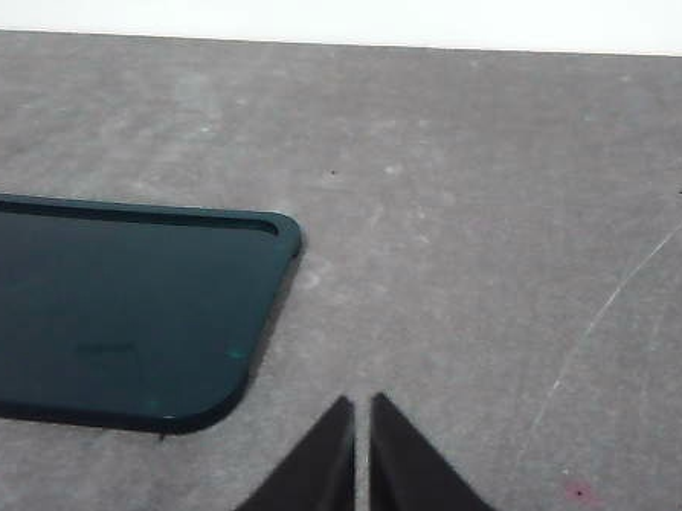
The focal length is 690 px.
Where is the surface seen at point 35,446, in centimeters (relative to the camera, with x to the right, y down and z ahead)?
(-11.8, 7.4, 27.0)

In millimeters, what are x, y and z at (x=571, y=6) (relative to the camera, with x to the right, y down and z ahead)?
(216, -233, 641)

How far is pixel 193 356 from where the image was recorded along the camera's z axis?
306 millimetres

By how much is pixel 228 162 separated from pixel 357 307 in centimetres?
18.4

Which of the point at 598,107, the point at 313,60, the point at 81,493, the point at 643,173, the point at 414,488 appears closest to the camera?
the point at 414,488

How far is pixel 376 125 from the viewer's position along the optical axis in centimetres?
52.7

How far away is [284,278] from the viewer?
360mm

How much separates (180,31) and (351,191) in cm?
37.3

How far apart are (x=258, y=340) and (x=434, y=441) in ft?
0.30

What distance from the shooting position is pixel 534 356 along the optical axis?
307mm

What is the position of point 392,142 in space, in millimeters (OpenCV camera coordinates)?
(38, -83, 502)

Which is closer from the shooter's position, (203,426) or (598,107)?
(203,426)

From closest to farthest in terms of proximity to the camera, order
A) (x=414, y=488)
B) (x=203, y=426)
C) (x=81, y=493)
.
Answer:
(x=414, y=488) → (x=81, y=493) → (x=203, y=426)

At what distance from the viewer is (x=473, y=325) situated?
32.7 cm

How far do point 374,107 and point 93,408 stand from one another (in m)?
0.35

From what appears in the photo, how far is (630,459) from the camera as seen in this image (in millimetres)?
259

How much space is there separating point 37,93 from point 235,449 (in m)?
0.44

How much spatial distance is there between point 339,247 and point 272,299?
6.4 centimetres

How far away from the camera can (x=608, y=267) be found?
14.35 inches

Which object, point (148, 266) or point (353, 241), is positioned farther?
point (353, 241)

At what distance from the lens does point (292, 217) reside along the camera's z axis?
0.41m

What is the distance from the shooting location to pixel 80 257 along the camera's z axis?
14.76 inches

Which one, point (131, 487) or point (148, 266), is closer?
point (131, 487)
